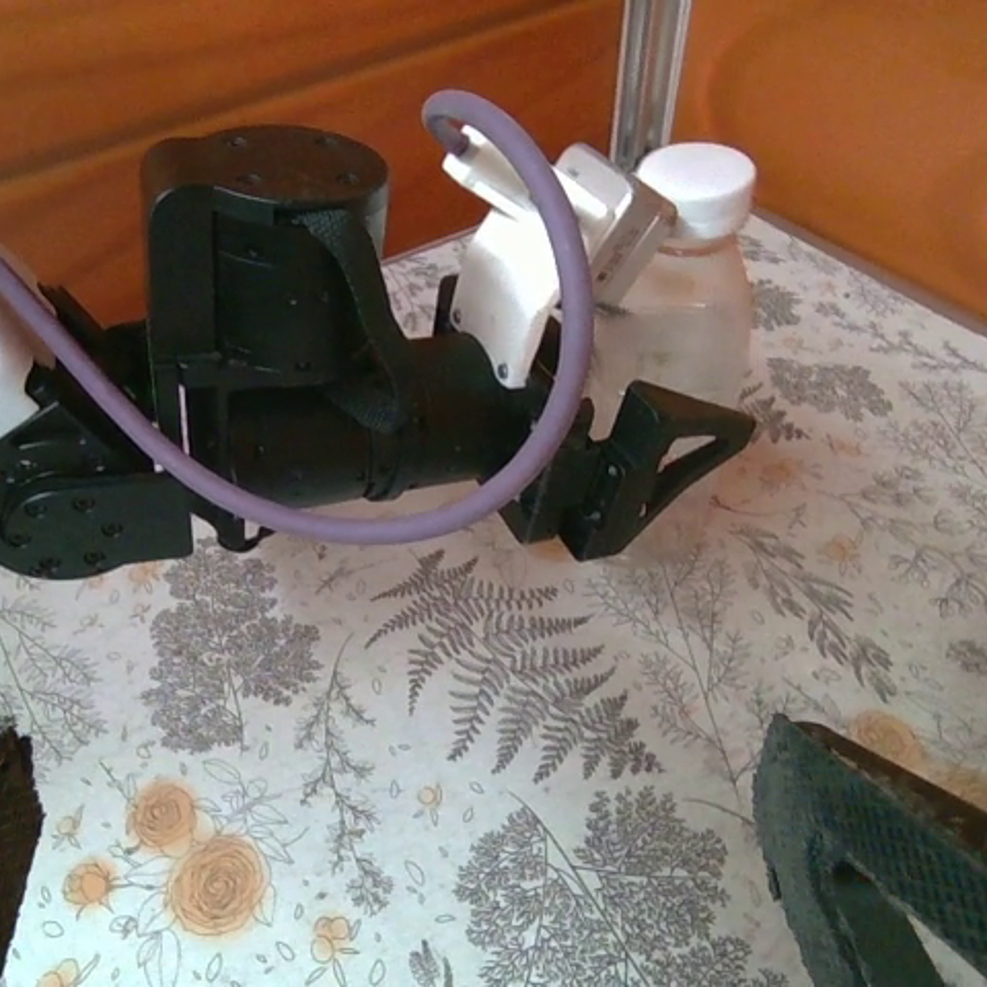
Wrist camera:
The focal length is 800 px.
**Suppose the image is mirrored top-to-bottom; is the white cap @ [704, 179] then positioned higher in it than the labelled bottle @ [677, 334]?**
no

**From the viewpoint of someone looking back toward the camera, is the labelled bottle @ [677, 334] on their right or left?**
left

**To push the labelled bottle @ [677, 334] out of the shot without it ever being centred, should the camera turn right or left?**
left

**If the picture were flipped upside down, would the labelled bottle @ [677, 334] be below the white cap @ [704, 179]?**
no

